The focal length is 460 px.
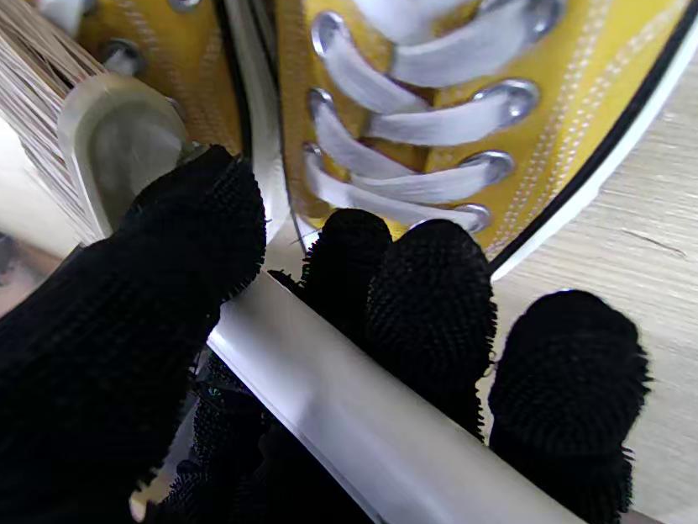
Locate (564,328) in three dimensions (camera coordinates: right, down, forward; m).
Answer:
(0.039, 0.012, 0.090)

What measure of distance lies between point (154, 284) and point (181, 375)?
0.015 metres

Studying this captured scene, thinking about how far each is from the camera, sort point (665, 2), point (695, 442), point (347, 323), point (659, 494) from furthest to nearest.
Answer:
point (659, 494), point (695, 442), point (347, 323), point (665, 2)

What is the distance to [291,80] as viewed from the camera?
0.100m

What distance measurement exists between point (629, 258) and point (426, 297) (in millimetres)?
104

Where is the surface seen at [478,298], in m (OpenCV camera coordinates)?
(0.024, 0.007, 0.092)

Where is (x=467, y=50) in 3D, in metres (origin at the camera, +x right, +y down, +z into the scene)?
(0.017, -0.031, 0.074)

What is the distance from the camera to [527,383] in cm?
9.1

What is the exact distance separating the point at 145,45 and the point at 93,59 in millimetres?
13

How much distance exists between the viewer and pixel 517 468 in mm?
95

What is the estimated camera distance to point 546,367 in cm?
8.9

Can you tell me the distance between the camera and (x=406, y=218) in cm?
11.6

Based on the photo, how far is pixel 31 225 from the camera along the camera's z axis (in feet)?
1.685

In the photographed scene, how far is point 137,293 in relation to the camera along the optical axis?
6.4 centimetres

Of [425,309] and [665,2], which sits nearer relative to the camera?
[665,2]

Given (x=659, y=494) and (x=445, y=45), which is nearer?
(x=445, y=45)

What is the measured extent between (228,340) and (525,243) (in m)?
0.077

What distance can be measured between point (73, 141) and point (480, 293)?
0.093m

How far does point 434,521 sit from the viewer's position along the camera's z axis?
0.264 feet

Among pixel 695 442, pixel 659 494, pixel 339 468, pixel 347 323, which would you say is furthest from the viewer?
pixel 659 494

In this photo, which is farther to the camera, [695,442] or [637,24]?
[695,442]

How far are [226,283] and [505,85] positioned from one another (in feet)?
0.188

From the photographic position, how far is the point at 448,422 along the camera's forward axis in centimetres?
9.0
